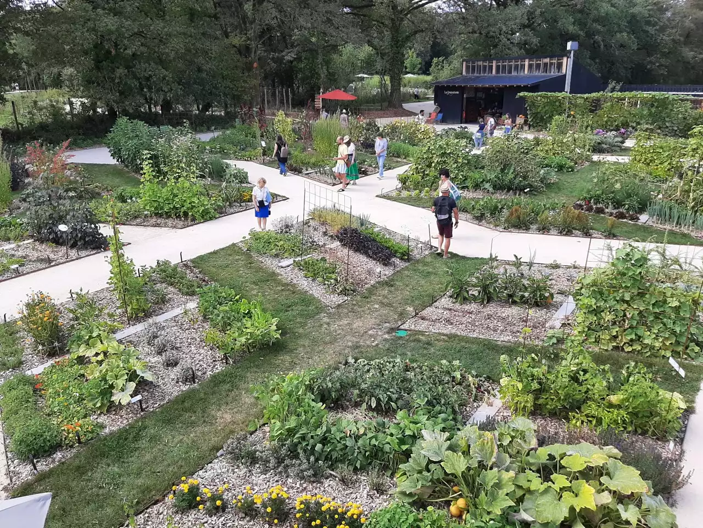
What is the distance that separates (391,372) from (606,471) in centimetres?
226

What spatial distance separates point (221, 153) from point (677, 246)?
45.2 ft

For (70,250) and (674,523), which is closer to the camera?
(674,523)

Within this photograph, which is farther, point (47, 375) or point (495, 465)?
point (47, 375)

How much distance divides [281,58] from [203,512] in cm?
3256

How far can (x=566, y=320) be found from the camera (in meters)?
6.76

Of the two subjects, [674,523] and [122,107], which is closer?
[674,523]

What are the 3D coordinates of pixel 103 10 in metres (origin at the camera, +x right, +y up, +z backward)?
(-9.17, 9.36, -20.25)

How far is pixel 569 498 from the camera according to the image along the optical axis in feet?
11.4

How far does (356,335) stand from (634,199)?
7510mm

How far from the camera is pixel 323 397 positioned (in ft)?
17.8

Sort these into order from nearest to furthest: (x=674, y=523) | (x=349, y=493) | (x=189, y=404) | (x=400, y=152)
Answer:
(x=674, y=523)
(x=349, y=493)
(x=189, y=404)
(x=400, y=152)

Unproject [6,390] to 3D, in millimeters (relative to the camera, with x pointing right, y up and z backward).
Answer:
(-3604, -1316, -5715)

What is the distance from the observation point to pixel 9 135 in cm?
2041

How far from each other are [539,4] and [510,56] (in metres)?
6.83

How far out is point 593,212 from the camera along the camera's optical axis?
11.4 m

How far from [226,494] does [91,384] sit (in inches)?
80.0

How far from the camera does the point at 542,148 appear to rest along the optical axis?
1688 centimetres

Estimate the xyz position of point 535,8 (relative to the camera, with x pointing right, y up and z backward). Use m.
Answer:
(11.57, 16.07, -34.47)

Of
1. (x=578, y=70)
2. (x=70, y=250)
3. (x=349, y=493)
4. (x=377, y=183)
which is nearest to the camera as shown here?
(x=349, y=493)

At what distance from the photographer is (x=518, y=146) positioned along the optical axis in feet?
45.1

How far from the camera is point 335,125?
56.2ft

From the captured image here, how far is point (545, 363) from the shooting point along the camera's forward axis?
5.23m
